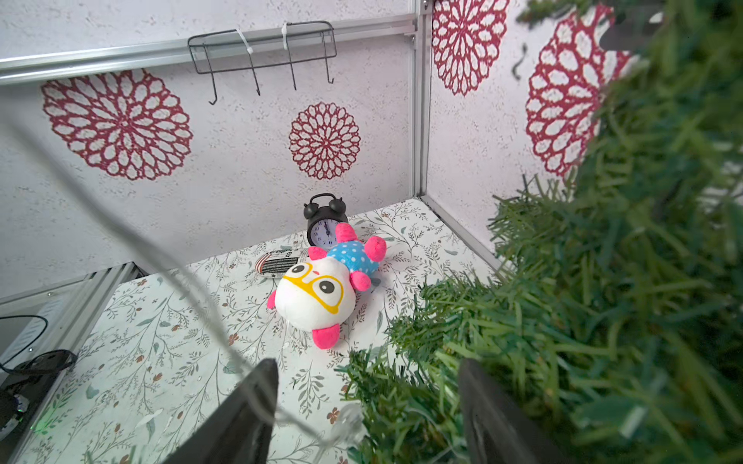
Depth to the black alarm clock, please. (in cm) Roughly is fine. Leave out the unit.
52
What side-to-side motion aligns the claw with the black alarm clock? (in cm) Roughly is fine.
left 9
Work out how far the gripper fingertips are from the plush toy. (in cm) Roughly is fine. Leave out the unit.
29
